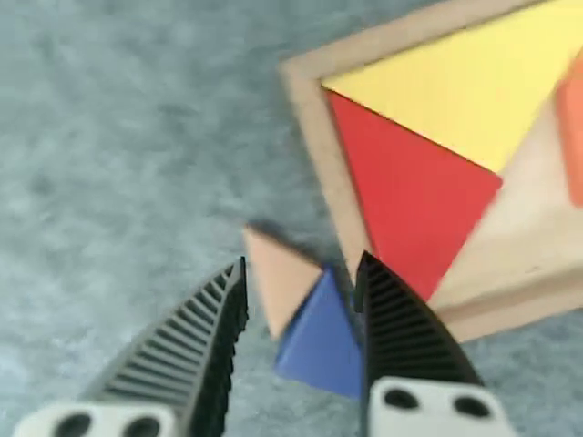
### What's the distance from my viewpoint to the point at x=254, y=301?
approximately 16 cm

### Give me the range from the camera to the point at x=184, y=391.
approximately 8 cm

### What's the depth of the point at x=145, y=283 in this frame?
approximately 16 cm

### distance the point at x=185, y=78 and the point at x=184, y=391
approximately 10 cm

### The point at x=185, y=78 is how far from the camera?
approximately 14 cm

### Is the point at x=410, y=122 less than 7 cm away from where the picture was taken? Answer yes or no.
no

